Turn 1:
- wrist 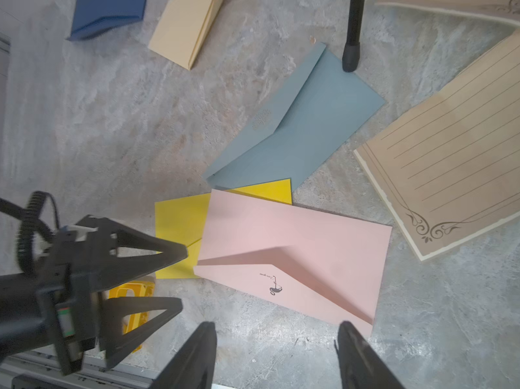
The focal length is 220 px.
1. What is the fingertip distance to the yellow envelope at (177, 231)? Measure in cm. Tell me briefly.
About 27.2 centimeters.
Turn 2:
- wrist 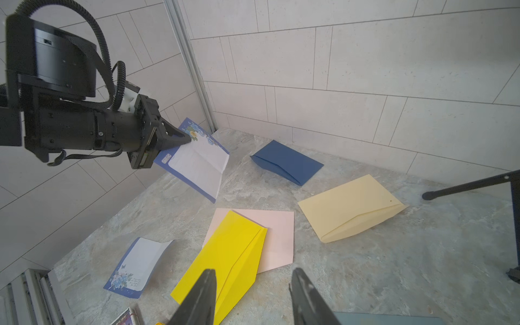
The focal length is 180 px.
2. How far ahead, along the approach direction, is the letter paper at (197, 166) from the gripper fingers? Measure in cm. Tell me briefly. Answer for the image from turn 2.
23.7 centimeters ahead.
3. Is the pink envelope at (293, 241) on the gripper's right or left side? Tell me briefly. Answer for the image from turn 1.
From what I can see, right.
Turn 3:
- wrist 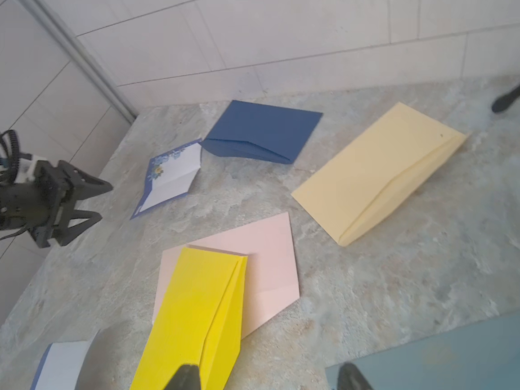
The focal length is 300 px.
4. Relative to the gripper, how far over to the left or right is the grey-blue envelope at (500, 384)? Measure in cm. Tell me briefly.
About 21.2 centimeters to the right.
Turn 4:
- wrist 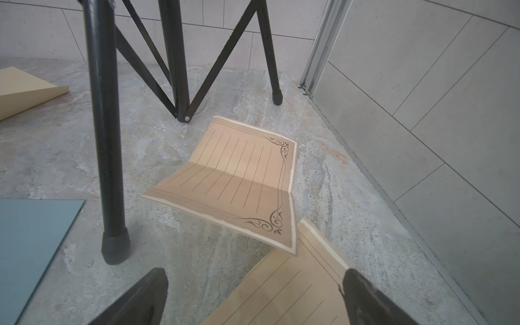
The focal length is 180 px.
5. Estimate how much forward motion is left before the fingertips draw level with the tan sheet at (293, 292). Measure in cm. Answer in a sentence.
The tan sheet at (293, 292) is 3.3 centimeters ahead.
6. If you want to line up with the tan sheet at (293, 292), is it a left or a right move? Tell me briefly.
Easy: right.
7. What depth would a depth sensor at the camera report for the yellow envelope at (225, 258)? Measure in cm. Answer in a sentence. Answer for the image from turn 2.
It's about 42.3 centimeters away.
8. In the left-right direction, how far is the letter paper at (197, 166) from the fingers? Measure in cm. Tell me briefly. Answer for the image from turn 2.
Approximately 10.2 centimeters to the left.
